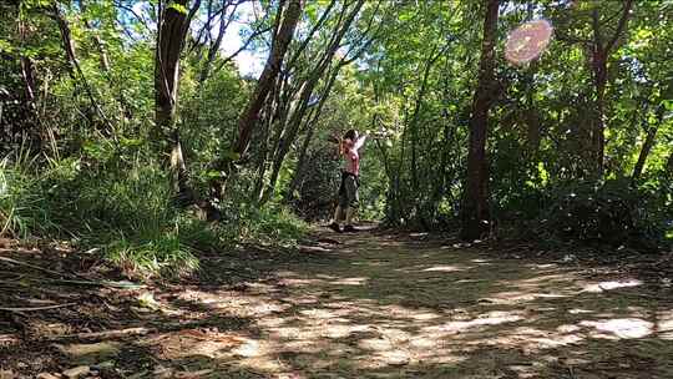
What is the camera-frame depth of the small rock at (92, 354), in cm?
210.2
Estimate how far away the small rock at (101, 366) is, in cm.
197.9
